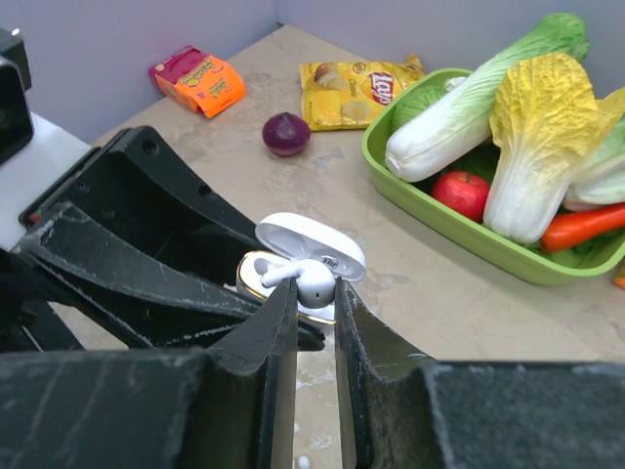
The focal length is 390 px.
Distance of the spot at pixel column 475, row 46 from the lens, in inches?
24.3 in
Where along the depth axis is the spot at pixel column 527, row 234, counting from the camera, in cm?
43.5 cm
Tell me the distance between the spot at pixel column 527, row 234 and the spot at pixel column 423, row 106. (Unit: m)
0.225 m
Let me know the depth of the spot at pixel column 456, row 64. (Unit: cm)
66.1 cm
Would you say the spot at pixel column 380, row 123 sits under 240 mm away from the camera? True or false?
false
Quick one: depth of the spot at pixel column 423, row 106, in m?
0.534 m
